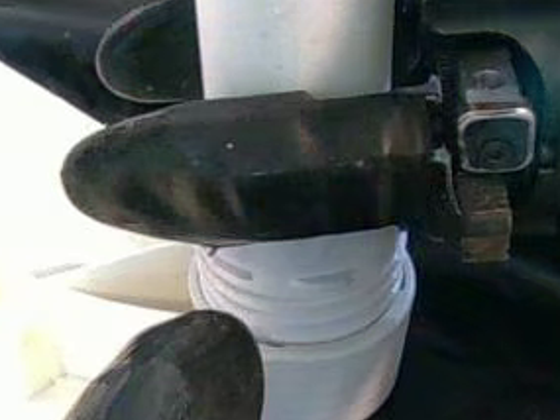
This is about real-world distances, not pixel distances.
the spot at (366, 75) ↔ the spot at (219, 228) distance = 3.4cm
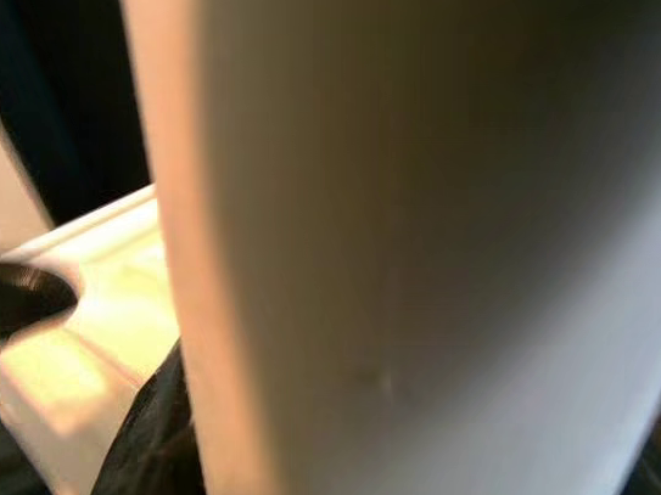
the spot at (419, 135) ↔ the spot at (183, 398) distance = 4.7cm
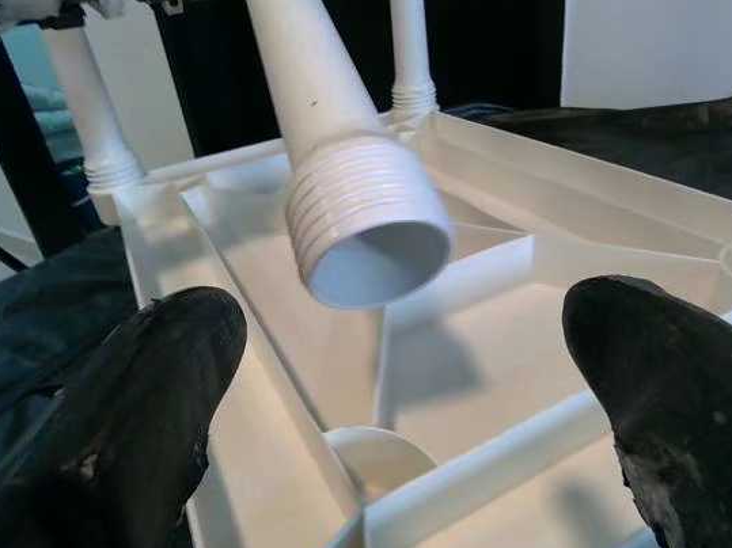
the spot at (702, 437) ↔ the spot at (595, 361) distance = 2.6cm
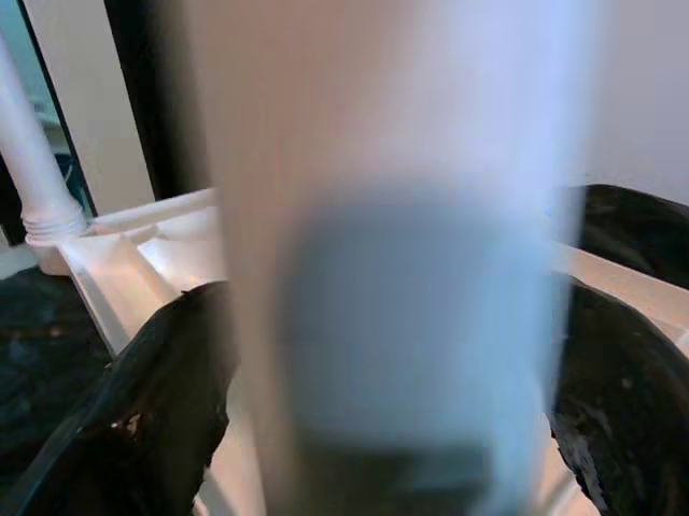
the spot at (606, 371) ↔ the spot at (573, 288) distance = 1.6cm
